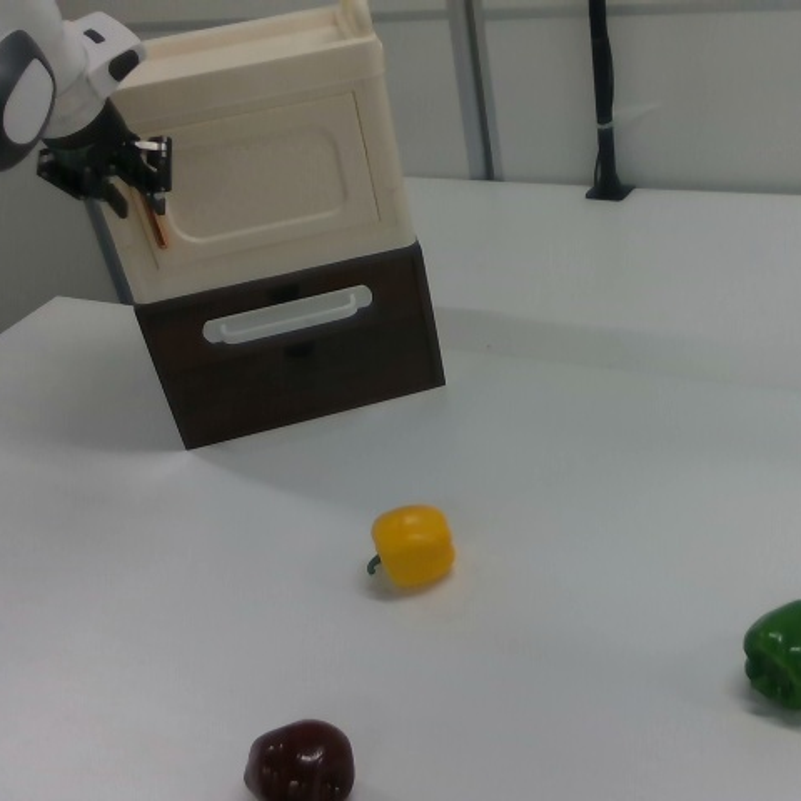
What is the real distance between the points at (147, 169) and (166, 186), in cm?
2.8
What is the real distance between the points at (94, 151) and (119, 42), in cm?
10.4
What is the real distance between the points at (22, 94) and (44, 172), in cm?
23.2
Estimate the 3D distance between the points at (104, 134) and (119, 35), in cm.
9.1
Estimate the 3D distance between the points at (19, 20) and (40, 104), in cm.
6.4
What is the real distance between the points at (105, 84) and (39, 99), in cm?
11.1
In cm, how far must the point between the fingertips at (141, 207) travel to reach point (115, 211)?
2.8
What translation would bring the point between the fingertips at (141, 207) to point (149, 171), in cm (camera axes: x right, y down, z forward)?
2.5, -2.9, -4.8
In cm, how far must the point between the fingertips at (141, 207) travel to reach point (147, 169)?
6.4
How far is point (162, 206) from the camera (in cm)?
109.4
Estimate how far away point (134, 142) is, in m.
1.007
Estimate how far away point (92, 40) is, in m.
0.919
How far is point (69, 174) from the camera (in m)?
1.044
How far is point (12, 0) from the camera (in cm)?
79.4
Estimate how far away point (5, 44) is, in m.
0.793
